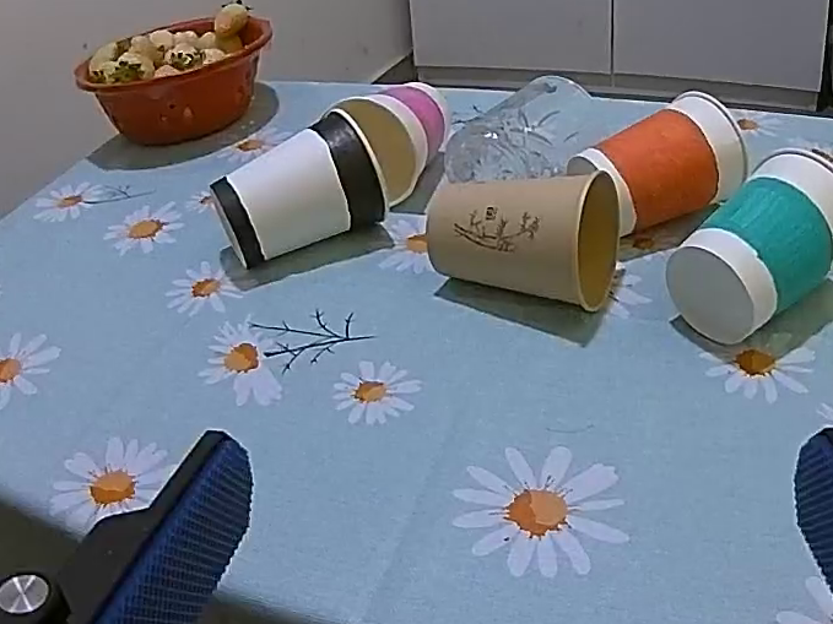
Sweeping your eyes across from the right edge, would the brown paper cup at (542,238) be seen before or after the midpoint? Before
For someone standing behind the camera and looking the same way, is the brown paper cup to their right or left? Right
